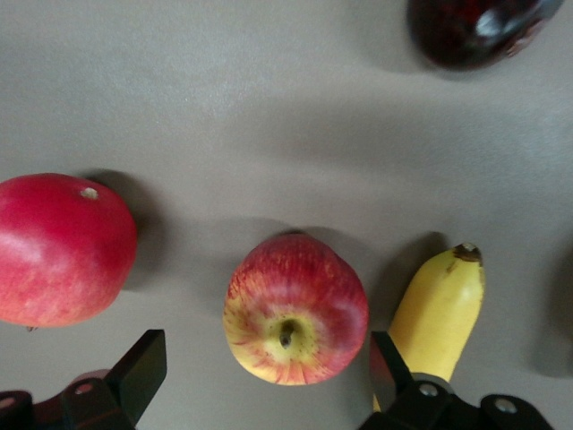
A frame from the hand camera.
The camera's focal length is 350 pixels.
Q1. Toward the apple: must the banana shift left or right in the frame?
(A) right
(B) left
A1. (B) left

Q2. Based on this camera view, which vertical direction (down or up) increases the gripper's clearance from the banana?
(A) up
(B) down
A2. (B) down

